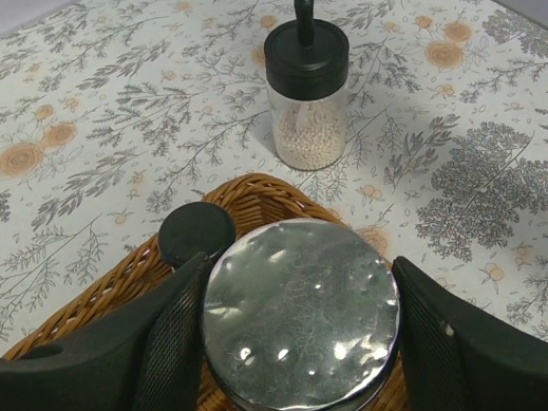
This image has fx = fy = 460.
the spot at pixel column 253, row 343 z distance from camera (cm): 12.1
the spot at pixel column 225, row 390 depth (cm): 11.9
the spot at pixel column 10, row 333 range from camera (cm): 34.7
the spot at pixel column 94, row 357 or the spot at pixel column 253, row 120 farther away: spot at pixel column 253, row 120
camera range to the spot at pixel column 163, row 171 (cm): 41.3
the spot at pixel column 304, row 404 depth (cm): 11.1
